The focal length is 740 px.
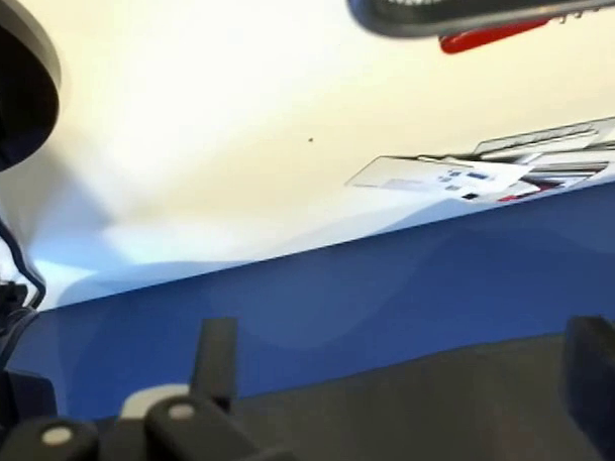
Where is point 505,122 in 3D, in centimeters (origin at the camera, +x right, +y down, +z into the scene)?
(13.3, -7.3, 51.4)

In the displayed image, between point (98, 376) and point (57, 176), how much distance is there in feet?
1.087

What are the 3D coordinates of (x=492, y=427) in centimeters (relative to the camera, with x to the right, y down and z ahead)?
(14.5, 15.6, 58.6)

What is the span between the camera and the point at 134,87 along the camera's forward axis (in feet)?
1.199

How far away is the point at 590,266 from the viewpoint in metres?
0.692

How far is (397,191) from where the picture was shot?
1.979 feet

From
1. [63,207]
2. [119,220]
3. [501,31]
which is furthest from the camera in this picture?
[119,220]

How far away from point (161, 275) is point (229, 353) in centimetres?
58.9

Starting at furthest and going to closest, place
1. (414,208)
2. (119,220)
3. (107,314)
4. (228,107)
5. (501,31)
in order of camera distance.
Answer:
(107,314) > (414,208) > (119,220) > (228,107) > (501,31)

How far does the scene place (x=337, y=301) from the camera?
0.711 meters

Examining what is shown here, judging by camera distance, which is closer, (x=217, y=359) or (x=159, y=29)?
(x=217, y=359)

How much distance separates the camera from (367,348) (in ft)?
2.273

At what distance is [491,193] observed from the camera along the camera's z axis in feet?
2.050

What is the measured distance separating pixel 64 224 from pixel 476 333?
0.378m

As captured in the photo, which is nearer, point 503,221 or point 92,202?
point 92,202

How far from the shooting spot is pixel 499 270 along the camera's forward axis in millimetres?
701

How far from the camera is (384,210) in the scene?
65.4 cm

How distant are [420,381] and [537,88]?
268 millimetres

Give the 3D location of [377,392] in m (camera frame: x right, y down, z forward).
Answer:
(0.059, 0.140, 0.632)

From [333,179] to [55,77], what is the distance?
0.260m

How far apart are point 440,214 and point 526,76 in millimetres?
261

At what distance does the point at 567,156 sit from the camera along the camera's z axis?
0.597 meters

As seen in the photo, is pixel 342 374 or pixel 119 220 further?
pixel 342 374
